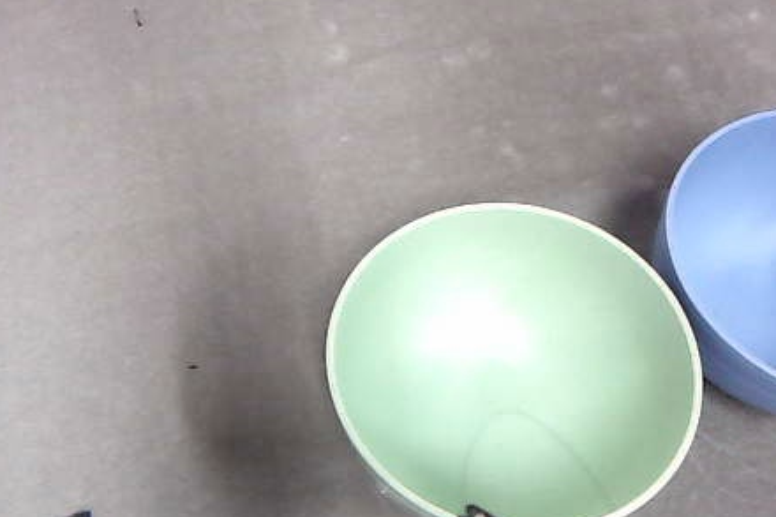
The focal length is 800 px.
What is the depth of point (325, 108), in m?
0.485
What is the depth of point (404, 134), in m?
0.474
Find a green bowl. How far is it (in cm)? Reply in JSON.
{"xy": [515, 364], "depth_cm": 39.9}
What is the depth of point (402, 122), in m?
0.478
